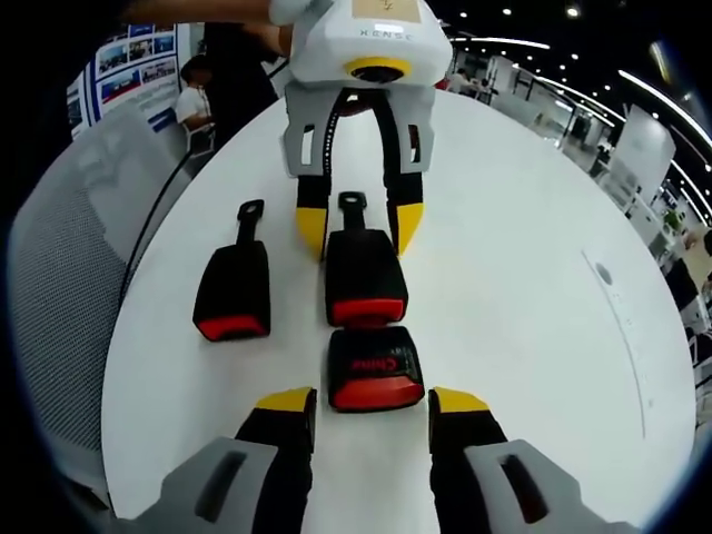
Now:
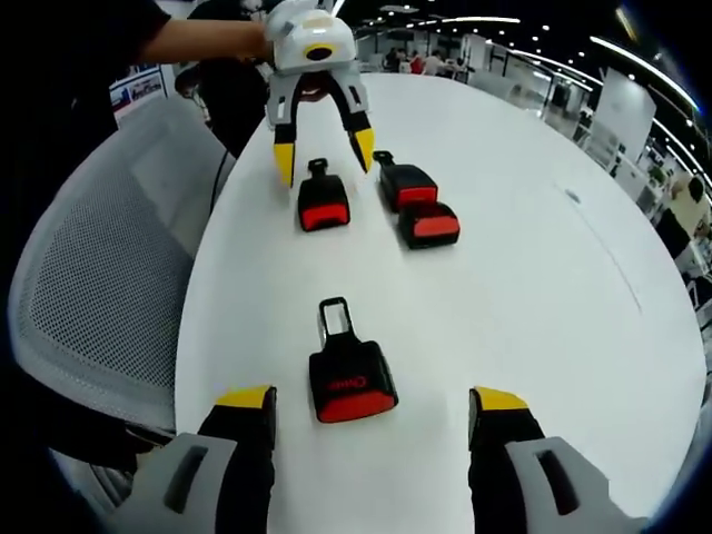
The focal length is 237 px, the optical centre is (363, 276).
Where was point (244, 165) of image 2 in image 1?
[192, 192]
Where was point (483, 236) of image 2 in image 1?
[473, 379]
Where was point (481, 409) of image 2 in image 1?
on the gripper
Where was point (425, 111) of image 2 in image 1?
[437, 133]
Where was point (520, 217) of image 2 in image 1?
[538, 330]
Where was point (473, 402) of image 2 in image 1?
on the gripper
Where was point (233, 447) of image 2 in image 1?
on the gripper
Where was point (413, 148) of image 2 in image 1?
hidden
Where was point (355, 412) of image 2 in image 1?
moved
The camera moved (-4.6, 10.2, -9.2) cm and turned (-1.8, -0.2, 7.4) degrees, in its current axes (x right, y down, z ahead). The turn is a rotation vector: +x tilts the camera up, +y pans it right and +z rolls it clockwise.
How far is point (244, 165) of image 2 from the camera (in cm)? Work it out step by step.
Same point in image 1: (192, 192)
Lens distortion: too large to triangulate
Depth ≈ 34.8 cm
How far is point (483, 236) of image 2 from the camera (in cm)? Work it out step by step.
Same point in image 1: (473, 379)
Lens distortion: too large to triangulate
Depth ≈ 23.6 cm
